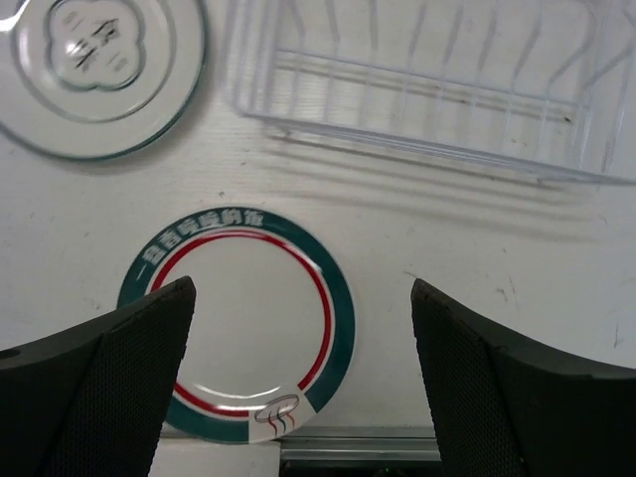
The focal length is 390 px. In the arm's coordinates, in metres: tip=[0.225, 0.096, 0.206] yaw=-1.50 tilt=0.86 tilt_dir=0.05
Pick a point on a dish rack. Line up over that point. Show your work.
Dish rack: at (504, 83)
Spot straight below the gripper: (305, 258)
Offset right in the picture ≈ 0.177 m
Offset up in the picture ≈ 0.156 m
Picture right, in the arm's axes = (cos(yaw), sin(yaw)) = (cos(-1.50), sin(-1.50)) = (0.071, -0.997)
Picture up, in the arm's axes = (-sin(yaw), cos(yaw)) = (0.997, 0.071)
Move = offset right × picture right + offset up × picture up = 0.177 × (0.071, -0.997) + 0.156 × (0.997, 0.071) = (0.168, -0.165) m
Goal = tip + move = (0.225, 0.096) + (0.168, -0.165) = (0.393, -0.069) m
Distance to move = √(0.168² + (-0.165)²) = 0.235 m
Already lined up (within 0.02 m)? 0.235 ≥ 0.02, so no
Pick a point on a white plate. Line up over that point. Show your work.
White plate: at (272, 332)
Spot straight below the gripper: (305, 258)
Offset right in the picture ≈ -0.029 m
Offset up in the picture ≈ -0.068 m
Picture right, in the arm's axes = (cos(yaw), sin(yaw)) = (cos(-1.50), sin(-1.50)) = (0.071, -0.997)
Picture up, in the arm's axes = (-sin(yaw), cos(yaw)) = (0.997, 0.071)
Move = offset right × picture right + offset up × picture up = -0.029 × (0.071, -0.997) + (-0.068) × (0.997, 0.071) = (-0.070, 0.024) m
Goal = tip + move = (0.225, 0.096) + (-0.070, 0.024) = (0.155, 0.120) m
Distance to move = √((-0.070)² + 0.024²) = 0.074 m
Already lined up (within 0.02 m)? 0.074 ≥ 0.02, so no
